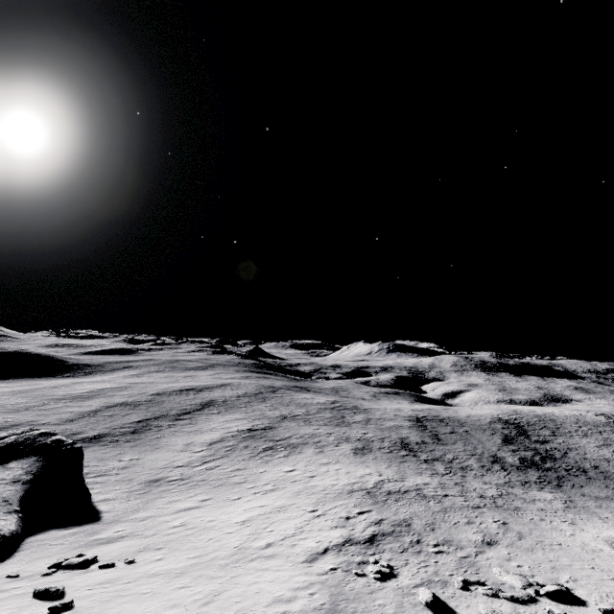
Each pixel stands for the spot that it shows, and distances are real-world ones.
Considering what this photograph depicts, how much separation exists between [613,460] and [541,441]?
839cm

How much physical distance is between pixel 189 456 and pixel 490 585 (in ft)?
116

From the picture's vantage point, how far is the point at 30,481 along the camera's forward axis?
971 inches

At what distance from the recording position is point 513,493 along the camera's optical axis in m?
30.1

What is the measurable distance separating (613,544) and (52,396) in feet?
315

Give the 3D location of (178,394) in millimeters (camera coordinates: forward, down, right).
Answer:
(74625, 21338, -31133)

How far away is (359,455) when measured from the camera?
38562mm

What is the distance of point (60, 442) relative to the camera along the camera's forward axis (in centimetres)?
3042

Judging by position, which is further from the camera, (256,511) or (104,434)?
(104,434)

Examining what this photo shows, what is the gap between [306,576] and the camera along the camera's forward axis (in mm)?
13789

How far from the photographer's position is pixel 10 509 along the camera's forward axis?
20.8 meters

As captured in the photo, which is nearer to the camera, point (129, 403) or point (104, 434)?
point (104, 434)

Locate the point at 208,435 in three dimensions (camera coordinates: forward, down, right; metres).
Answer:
(47.78, 19.93, -15.30)

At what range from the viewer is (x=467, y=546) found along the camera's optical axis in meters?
17.8

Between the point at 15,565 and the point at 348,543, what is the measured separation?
1746 cm

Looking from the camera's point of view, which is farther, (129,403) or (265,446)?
(129,403)

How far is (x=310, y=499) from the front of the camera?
79.9ft

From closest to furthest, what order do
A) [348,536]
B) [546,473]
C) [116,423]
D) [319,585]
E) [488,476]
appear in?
[319,585]
[348,536]
[488,476]
[546,473]
[116,423]

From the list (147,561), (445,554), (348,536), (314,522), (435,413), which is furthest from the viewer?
(435,413)

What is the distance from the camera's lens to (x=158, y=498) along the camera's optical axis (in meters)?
26.9

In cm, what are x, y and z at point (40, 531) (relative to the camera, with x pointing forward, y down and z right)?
(2073, 1519, -1798)

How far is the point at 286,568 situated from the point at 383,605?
4926 millimetres

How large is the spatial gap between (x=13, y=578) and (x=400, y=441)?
42.3 meters
